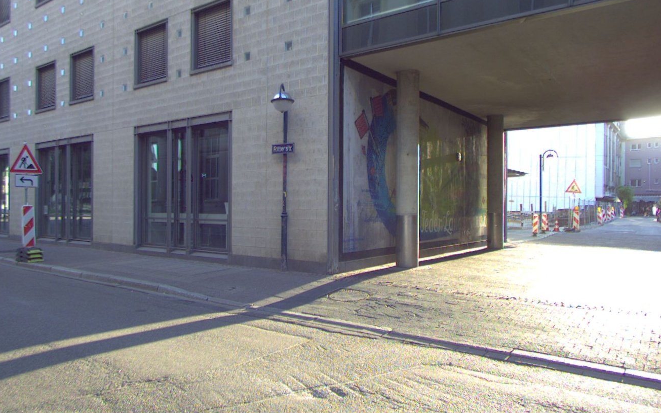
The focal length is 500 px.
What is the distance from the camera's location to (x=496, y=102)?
15340 mm

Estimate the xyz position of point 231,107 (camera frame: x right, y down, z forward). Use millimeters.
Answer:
(-2299, -2203, 11462)

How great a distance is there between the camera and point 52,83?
1648cm

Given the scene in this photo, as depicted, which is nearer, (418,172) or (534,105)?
(418,172)

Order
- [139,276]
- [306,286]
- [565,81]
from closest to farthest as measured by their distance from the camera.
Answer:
[306,286] < [139,276] < [565,81]

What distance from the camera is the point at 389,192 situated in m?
11.8

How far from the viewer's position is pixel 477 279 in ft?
30.8

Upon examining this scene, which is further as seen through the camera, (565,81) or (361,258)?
(565,81)

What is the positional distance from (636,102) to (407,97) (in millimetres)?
8620

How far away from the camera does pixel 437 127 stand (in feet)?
46.7

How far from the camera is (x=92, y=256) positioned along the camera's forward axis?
12761 mm

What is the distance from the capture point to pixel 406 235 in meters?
11.2

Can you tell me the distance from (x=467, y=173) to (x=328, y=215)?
25.0 feet

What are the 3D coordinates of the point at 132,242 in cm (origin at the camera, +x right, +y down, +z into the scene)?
(-551, 97, 1362)

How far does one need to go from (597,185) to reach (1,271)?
80174mm

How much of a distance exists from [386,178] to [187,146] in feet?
21.7

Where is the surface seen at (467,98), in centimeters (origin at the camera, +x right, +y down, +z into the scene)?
(388, -297, 1474)

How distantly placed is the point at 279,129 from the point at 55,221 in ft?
32.7

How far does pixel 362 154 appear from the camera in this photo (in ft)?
35.5

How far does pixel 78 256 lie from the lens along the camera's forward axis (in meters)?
12.7

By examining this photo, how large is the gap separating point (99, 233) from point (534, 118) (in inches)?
591

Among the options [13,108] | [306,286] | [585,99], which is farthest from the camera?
[13,108]

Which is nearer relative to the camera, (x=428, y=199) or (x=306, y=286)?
(x=306, y=286)
